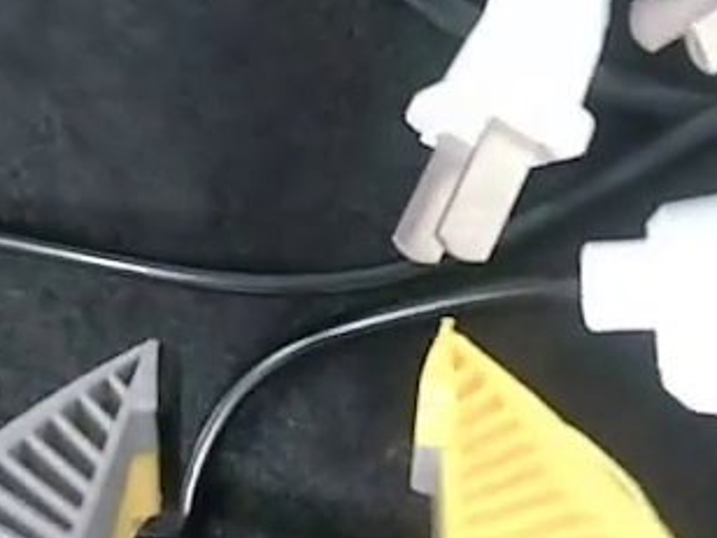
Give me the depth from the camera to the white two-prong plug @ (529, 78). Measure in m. Approximately 0.117 meters
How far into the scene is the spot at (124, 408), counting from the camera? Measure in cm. Approximately 10.9 centimeters
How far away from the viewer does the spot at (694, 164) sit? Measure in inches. Approximately 5.4 inches
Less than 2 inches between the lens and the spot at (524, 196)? No
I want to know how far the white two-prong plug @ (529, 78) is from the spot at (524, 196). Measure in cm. Approximately 2.5 centimeters
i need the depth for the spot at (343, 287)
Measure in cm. Approximately 14.3 centimeters
